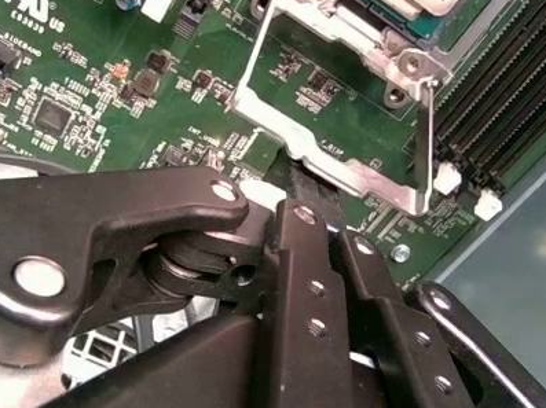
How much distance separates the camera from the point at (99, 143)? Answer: 8.0 inches
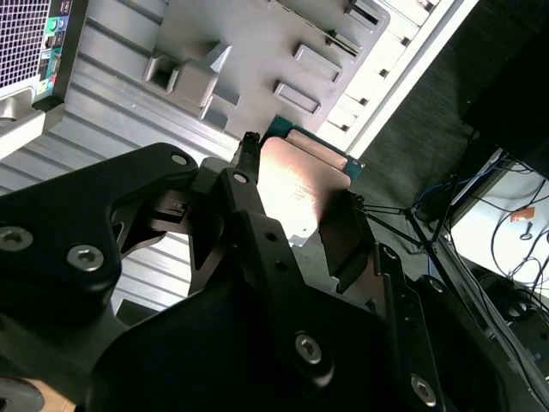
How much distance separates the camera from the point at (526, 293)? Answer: 65.5 inches
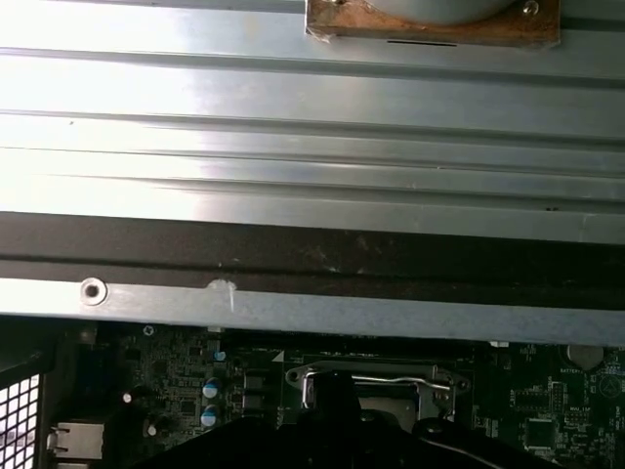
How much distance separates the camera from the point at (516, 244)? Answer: 2.7 inches
